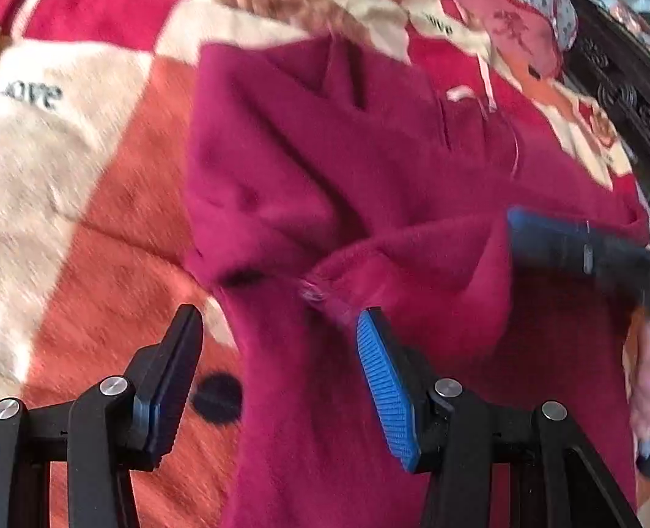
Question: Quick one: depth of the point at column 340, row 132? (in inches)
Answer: approx. 8.5 in

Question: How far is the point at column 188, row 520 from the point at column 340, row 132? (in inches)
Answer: approx. 8.7 in

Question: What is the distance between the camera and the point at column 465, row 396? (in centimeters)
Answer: approx. 7.8 cm

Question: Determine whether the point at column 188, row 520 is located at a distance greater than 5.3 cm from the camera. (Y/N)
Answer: Y

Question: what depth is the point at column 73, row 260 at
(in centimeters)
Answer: approx. 15.1 cm

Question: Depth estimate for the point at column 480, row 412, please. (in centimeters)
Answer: approx. 7.3 cm

